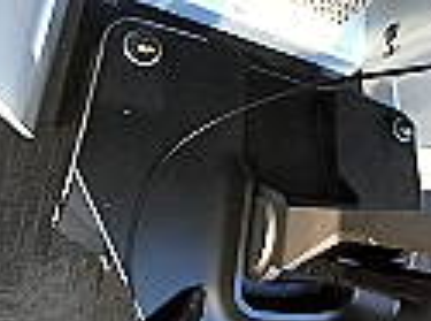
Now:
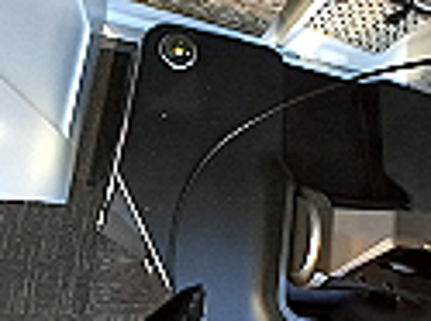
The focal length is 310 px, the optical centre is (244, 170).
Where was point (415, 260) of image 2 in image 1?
[359, 253]
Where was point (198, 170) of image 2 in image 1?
[160, 167]
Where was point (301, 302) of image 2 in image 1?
[256, 295]
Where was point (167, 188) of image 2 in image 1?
[127, 184]
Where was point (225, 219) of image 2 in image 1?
[185, 216]
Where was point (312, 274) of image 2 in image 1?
[267, 267]
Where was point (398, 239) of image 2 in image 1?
[343, 237]
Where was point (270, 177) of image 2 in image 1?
[231, 176]
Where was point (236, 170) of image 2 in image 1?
[197, 169]
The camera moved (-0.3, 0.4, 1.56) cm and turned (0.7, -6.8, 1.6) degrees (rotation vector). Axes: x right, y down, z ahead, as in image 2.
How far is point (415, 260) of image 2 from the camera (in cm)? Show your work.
Same point in image 1: (359, 253)
Lens distortion: small
Without the rotation = (359, 253) rotated by (-0.7, 6.8, -1.6) degrees = (406, 258)
Shift in x = 406 - 415 = -9 px, too small to triangulate
Depth by eye ≈ 30.8 cm
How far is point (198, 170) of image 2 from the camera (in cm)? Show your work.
Same point in image 1: (160, 167)
Lens distortion: small
Without the rotation = (160, 167) rotated by (-0.7, 6.8, -1.6) degrees = (198, 173)
Shift in y = 173 - 170 = 3 px, too small to triangulate
Depth by eye ≈ 42.4 cm
